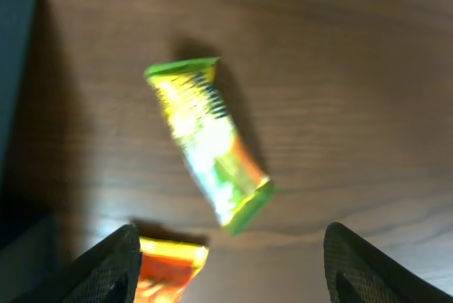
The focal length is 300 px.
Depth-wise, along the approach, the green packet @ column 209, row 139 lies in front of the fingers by 99 mm.
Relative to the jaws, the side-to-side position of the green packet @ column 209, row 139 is 12 mm to the left.
